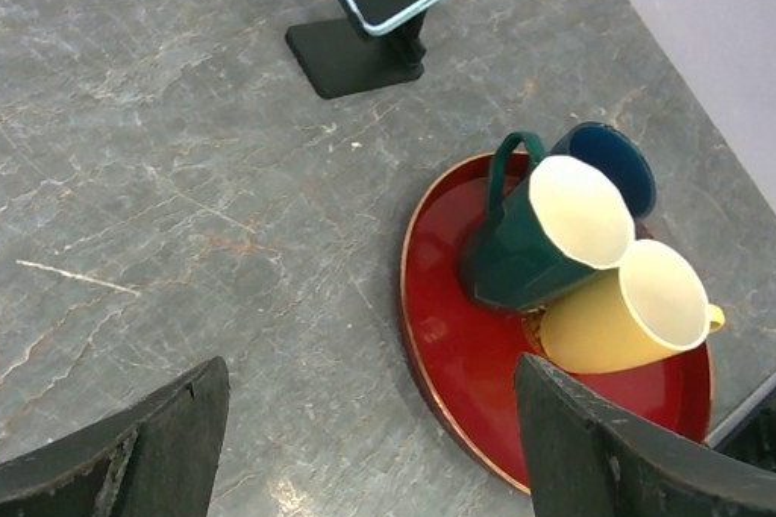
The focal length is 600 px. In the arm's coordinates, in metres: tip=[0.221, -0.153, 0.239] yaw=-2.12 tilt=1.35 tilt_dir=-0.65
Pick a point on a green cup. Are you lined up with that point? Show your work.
Green cup: at (563, 229)
Where the gripper would land if lowered straight down: (222, 491)
Offset right in the image ≈ 0.174 m
Offset up in the image ≈ 0.149 m
Image right, in the arm's axes = (cos(yaw), sin(yaw)) = (cos(-2.12), sin(-2.12)) = (-0.522, -0.853)
Image up, in the arm's axes = (-sin(yaw), cos(yaw)) = (0.853, -0.522)
Move = offset right · image right + offset up · image up = 0.174 · (-0.522, -0.853) + 0.149 · (0.853, -0.522) = (0.036, -0.226) m
New position = tip + move = (0.221, -0.153) + (0.036, -0.226) = (0.257, -0.379) m
Distance to move = √(0.036² + (-0.226)²) = 0.229 m
Lined up (within 0.02 m)? 0.229 ≥ 0.02, so no
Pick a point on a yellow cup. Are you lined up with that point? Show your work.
Yellow cup: at (644, 313)
Where the gripper would land if lowered straight down: (222, 491)
Offset right in the image ≈ 0.253 m
Offset up in the image ≈ 0.115 m
Image right, in the arm's axes = (cos(yaw), sin(yaw)) = (cos(-2.12), sin(-2.12)) = (-0.522, -0.853)
Image up, in the arm's axes = (-sin(yaw), cos(yaw)) = (0.853, -0.522)
Move = offset right · image right + offset up · image up = 0.253 · (-0.522, -0.853) + 0.115 · (0.853, -0.522) = (-0.034, -0.276) m
New position = tip + move = (0.221, -0.153) + (-0.034, -0.276) = (0.187, -0.429) m
Distance to move = √((-0.034)² + (-0.276)²) = 0.278 m
Lined up (within 0.02 m)? 0.278 ≥ 0.02, so no
